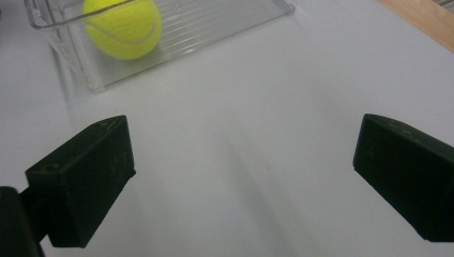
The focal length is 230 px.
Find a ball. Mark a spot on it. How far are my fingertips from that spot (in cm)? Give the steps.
Where the fingertips would meet: at (245, 141), depth ≈ 11.2 cm
Ball: at (122, 28), depth ≈ 19.3 cm
Forward = object depth - fingertip depth = 19.3 - 11.2 = 8.1 cm
Right of the fingertips ≈ -9.6 cm
Down from the fingertips ≈ -9.0 cm
Straight-line distance = √(forward² + right² + down²) = √(8.1² + (-9.6)² + (-9.0)²) = 15.5 cm
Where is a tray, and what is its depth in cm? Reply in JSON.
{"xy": [214, 20], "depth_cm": 27.9}
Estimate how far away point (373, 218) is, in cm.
17.5
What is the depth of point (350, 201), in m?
0.181
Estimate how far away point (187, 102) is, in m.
0.225
